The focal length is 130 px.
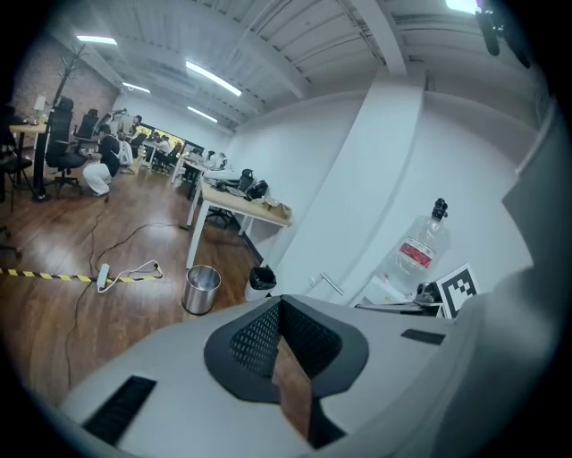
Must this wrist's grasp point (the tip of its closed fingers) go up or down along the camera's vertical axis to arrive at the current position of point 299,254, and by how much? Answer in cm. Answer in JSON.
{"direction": "down", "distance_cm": 19.7}

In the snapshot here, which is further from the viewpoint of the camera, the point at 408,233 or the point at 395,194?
the point at 395,194

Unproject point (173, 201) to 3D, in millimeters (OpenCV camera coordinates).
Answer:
(-2101, -456, 2159)

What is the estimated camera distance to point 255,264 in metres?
1.788

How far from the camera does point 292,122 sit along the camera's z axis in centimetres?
207.5

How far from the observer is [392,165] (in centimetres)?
73.1

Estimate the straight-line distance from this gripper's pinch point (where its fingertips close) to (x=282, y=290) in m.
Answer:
1.202

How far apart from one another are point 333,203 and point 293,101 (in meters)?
2.467

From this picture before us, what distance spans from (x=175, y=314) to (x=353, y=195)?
1541 mm

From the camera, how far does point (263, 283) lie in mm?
1090

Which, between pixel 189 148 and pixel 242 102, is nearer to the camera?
pixel 242 102

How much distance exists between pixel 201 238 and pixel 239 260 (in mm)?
625

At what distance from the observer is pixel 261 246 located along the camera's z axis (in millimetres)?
1936

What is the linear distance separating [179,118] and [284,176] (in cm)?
505.3

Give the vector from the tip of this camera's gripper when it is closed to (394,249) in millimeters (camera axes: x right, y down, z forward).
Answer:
(724, 103, 623)

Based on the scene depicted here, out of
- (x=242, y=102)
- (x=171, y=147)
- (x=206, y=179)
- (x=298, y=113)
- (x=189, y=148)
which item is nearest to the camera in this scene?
(x=206, y=179)

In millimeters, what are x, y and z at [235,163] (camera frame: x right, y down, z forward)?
(-1387, -1812, 3606)

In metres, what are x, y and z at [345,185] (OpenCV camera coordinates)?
(0.482, -0.309, 0.969)

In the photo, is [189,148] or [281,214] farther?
[189,148]

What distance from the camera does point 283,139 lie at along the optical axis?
213.2cm

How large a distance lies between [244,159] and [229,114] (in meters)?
2.476

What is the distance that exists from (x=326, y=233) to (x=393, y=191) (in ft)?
1.874

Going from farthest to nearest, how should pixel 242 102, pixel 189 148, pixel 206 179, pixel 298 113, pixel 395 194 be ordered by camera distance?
pixel 189 148, pixel 242 102, pixel 298 113, pixel 206 179, pixel 395 194

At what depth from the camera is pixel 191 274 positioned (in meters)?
0.848

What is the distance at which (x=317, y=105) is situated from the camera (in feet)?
5.639

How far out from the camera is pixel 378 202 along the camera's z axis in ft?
2.549

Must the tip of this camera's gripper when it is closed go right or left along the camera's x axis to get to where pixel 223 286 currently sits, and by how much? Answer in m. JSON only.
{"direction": "left", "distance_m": 0.581}
